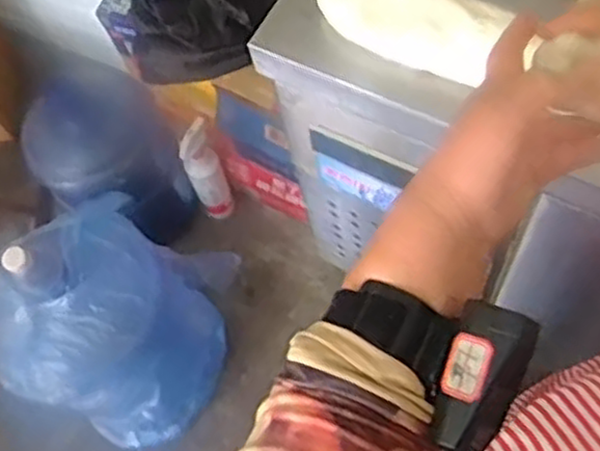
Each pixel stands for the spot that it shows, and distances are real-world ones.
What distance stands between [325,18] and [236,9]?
0.193 meters

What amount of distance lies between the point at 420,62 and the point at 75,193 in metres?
0.820

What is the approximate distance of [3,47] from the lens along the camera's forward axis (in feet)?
5.438

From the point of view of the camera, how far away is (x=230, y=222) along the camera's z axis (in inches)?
60.06

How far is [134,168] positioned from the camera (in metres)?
1.376

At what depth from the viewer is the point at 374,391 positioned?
0.349 meters

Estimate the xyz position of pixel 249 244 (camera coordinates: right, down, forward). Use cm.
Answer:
(-10.1, 3.8, 151.5)

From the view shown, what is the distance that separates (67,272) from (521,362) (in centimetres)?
84.8

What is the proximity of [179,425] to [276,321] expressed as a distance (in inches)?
10.51

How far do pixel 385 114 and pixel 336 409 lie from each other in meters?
0.433

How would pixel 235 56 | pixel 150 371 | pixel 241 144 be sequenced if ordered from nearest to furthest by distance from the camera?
pixel 235 56 < pixel 150 371 < pixel 241 144

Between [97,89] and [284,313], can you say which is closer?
[97,89]

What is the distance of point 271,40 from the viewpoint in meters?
0.744

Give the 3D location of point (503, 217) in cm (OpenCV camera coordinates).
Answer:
(11.1, -0.4, 39.5)

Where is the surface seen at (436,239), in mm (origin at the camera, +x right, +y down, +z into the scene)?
(68, 7, 368)

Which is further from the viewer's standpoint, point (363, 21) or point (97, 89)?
point (97, 89)

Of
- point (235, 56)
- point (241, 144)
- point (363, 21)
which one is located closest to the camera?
point (363, 21)

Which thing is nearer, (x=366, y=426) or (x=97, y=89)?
(x=366, y=426)

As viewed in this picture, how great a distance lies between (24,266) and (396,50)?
58.0cm

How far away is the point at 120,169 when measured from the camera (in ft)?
4.497

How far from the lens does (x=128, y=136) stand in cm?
137.1

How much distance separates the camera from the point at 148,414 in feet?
4.204

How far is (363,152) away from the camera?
0.839 metres
